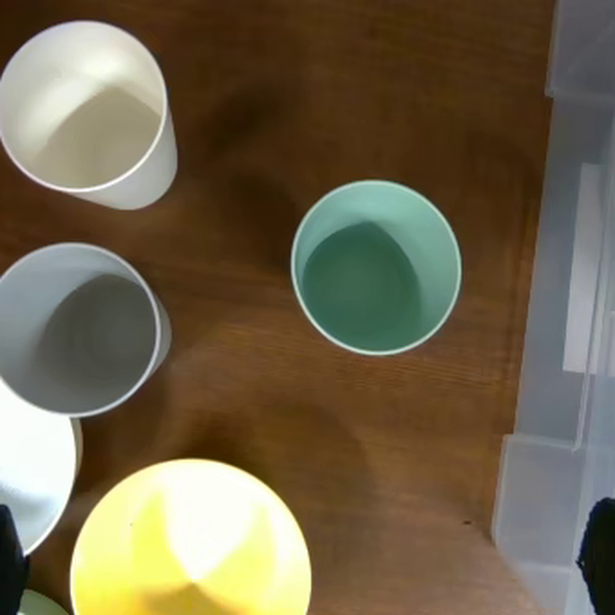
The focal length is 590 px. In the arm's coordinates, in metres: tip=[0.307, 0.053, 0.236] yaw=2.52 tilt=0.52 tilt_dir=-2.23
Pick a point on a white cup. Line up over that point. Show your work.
White cup: pixel (80, 100)
Spot straight below the gripper: (297, 410)
Offset right in the image ~ -0.119 m
Offset up in the image ~ 0.166 m
Image right, in the arm's axes = (cos(yaw), sin(yaw)) = (cos(2.52), sin(2.52)) = (-0.813, 0.582)
Image up, in the arm's axes = (-sin(yaw), cos(yaw)) = (-0.582, -0.813)
Move = offset right * image right + offset up * image up = -0.119 * (-0.813, 0.582) + 0.166 * (-0.582, -0.813) = (0.000, -0.204) m
New position = tip + move = (0.307, 0.053) + (0.000, -0.204) = (0.307, -0.151) m
Distance to move = sqrt(0.000**2 + (-0.204)**2) = 0.204 m
Lined up to begin with (within 0.02 m)? 0.204 >= 0.02, so no
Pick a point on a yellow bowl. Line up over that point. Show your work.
Yellow bowl: pixel (189, 567)
Spot straight below the gripper: (297, 410)
Offset right in the image ~ -0.061 m
Offset up in the image ~ -0.090 m
Image right, in the arm's axes = (cos(yaw), sin(yaw)) = (cos(2.52), sin(2.52)) = (-0.813, 0.582)
Image up, in the arm's axes = (-sin(yaw), cos(yaw)) = (-0.582, -0.813)
Move = offset right * image right + offset up * image up = -0.061 * (-0.813, 0.582) + (-0.090) * (-0.582, -0.813) = (0.102, 0.038) m
New position = tip + move = (0.307, 0.053) + (0.102, 0.038) = (0.409, 0.091) m
Distance to move = sqrt(0.102**2 + 0.038**2) = 0.109 m
Lined up to begin with (within 0.02 m)? 0.109 >= 0.02, so no
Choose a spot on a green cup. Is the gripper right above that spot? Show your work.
Green cup: pixel (373, 250)
Spot straight below the gripper: (297, 410)
Offset right in the image ~ 0.043 m
Offset up in the image ~ 0.093 m
Image right, in the arm's axes = (cos(yaw), sin(yaw)) = (cos(2.52), sin(2.52)) = (-0.813, 0.582)
Image up, in the arm's axes = (-sin(yaw), cos(yaw)) = (-0.582, -0.813)
Move = offset right * image right + offset up * image up = 0.043 * (-0.813, 0.582) + 0.093 * (-0.582, -0.813) = (-0.089, -0.051) m
New position = tip + move = (0.307, 0.053) + (-0.089, -0.051) = (0.218, 0.002) m
Distance to move = sqrt((-0.089)**2 + (-0.051)**2) = 0.103 m
Lined up (within 0.02 m)? 0.103 >= 0.02, so no
